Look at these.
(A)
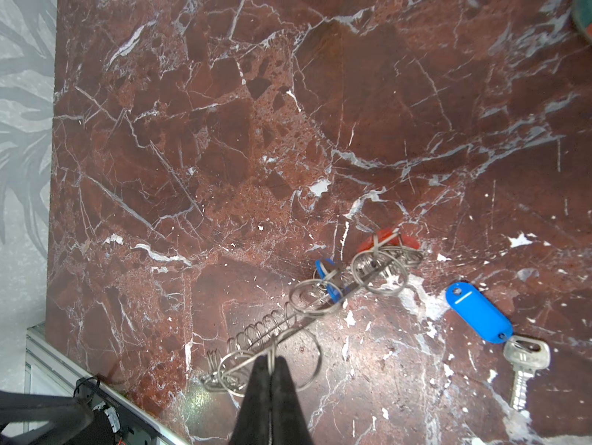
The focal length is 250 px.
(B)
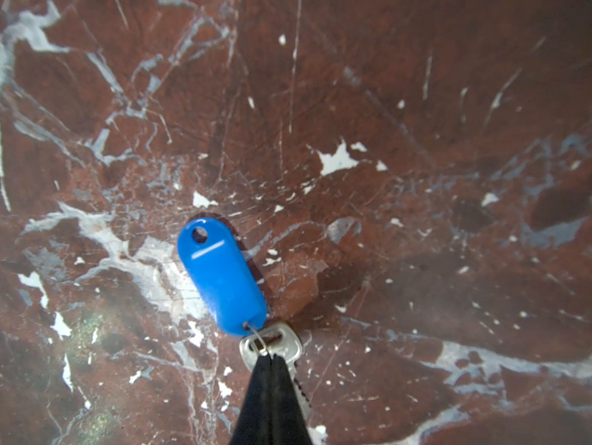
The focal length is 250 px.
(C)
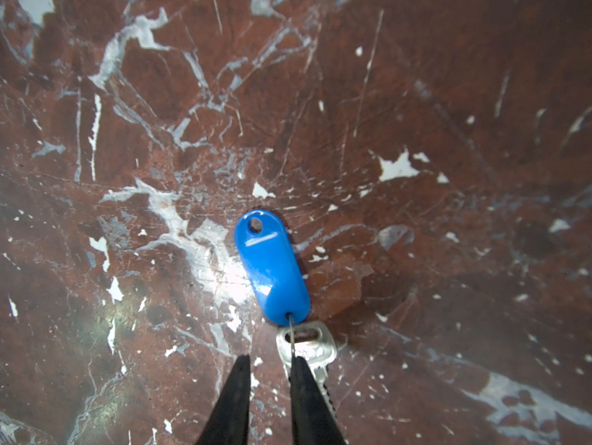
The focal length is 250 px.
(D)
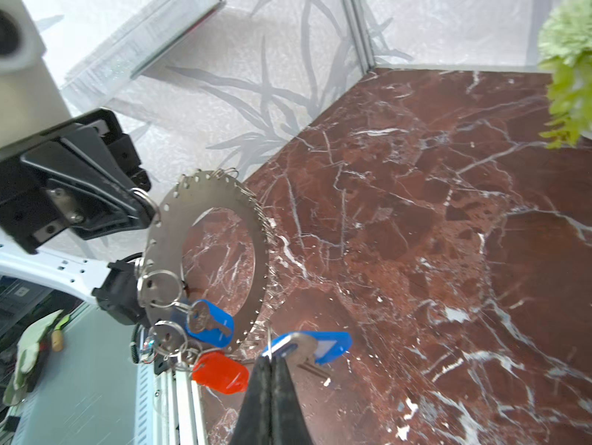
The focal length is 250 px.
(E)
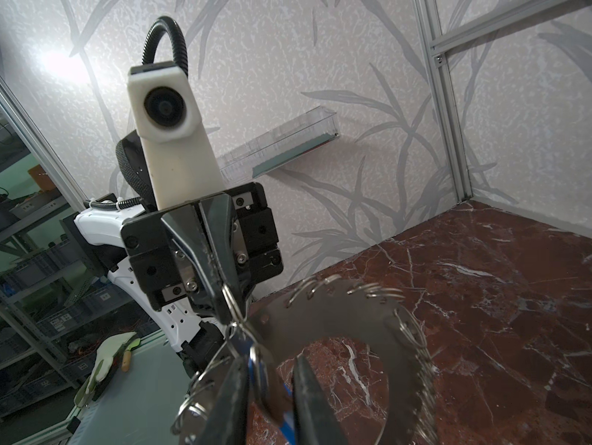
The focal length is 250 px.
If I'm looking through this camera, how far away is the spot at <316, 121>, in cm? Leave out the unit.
60.7
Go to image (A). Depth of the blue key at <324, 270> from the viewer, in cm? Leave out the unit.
24.7
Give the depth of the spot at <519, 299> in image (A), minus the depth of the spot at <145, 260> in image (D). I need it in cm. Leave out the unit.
6.6
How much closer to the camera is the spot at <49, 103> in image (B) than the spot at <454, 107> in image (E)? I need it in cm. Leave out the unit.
64.1
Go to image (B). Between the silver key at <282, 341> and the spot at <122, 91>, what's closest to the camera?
spot at <122, 91>
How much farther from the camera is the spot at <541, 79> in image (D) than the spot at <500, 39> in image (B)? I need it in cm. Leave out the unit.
35.7
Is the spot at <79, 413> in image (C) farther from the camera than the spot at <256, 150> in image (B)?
Yes
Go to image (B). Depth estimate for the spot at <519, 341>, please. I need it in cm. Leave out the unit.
10.8
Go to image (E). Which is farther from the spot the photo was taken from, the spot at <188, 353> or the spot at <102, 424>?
spot at <102, 424>
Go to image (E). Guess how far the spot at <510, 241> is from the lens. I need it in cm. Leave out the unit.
58.2
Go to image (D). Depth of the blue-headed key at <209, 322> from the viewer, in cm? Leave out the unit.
17.0
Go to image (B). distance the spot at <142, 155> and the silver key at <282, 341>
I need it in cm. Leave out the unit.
8.8
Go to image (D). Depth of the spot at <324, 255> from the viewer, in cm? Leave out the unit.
41.5
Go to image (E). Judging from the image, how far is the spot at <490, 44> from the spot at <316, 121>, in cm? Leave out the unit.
37.2
